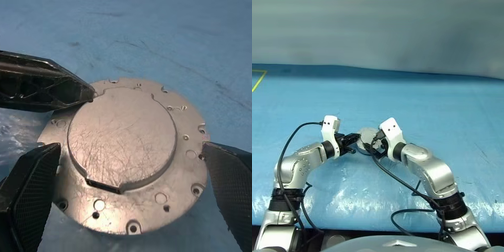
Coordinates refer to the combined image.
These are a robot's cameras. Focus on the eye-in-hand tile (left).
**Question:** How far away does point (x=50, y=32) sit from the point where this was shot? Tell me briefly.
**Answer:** 8.6 inches or so.

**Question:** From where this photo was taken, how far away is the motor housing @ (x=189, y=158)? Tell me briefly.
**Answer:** Its depth is about 3.8 inches.

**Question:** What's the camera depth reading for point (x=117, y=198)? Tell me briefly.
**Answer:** I'd say 3.4 inches.

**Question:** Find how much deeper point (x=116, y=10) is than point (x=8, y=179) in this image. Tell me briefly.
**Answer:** Estimated 6.5 inches.

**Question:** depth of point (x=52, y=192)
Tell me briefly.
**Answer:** 3.4 inches, roughly.

